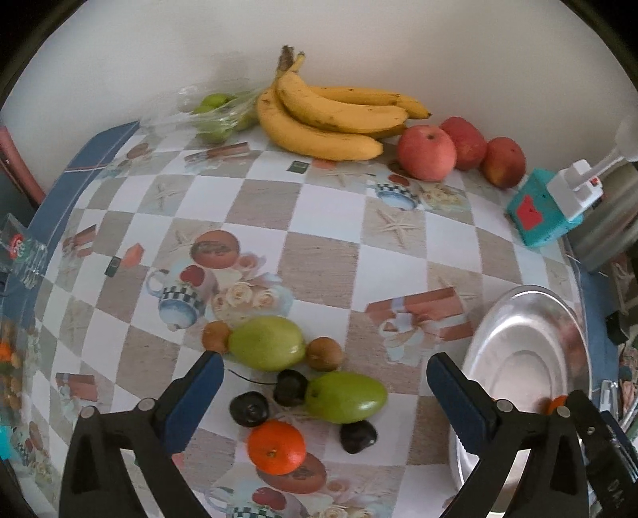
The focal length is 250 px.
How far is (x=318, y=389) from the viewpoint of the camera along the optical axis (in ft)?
0.471

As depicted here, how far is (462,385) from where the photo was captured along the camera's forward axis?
0.077 metres

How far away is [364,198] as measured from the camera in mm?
241

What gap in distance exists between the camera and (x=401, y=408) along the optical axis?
0.166 metres

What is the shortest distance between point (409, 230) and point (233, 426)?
23.6 centimetres

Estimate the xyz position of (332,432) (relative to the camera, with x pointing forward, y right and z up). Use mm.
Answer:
(158, 7, -113)

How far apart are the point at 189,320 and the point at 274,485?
15.3 cm

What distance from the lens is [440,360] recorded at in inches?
3.72

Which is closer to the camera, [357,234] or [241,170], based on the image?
[357,234]

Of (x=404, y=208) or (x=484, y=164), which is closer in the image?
(x=404, y=208)

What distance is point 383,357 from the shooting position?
18.2 centimetres

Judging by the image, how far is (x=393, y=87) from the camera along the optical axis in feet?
0.885

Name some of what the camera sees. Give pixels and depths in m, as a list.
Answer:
- table [319,255]: 0.213 m
- bowl [518,331]: 0.190 m
- tangerine [276,441]: 0.127 m
- dark fruit [249,409]: 0.140 m

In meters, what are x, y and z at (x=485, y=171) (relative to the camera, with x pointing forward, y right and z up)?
(0.278, 0.239, 0.161)

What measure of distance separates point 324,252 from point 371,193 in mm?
90

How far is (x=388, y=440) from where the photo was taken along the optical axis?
0.510 ft

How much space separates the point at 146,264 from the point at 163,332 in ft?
0.256

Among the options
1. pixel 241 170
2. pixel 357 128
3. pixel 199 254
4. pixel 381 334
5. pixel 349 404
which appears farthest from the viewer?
pixel 241 170
